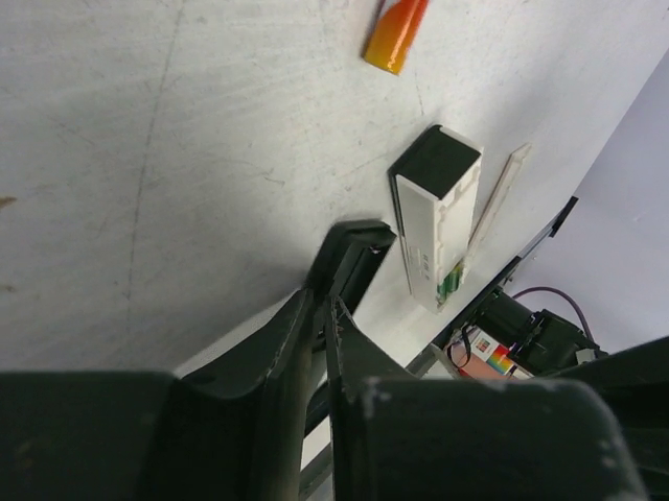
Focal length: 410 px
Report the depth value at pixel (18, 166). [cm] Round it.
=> 6
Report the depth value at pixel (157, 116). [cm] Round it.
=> 8
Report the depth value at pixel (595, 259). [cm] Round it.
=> 75
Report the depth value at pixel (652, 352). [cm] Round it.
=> 18
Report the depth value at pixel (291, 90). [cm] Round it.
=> 10
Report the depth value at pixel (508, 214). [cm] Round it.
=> 38
